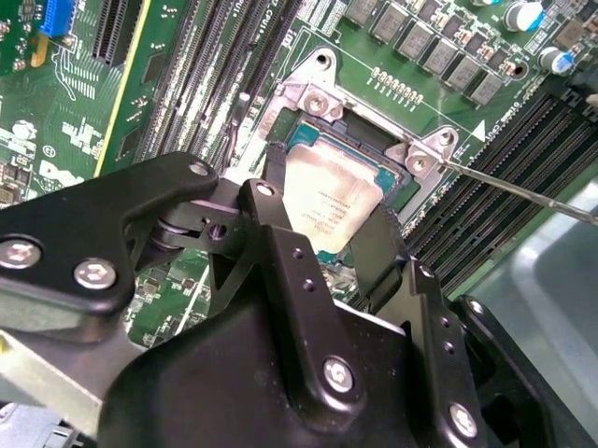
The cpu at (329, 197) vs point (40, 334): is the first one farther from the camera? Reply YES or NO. YES.
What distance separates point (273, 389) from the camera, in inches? 2.4 inches.
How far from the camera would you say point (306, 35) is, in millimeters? 127 millimeters.
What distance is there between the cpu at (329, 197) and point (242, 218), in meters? 0.055 meters.
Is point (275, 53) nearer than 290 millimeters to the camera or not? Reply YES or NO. YES.
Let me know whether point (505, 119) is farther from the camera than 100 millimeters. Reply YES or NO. YES.
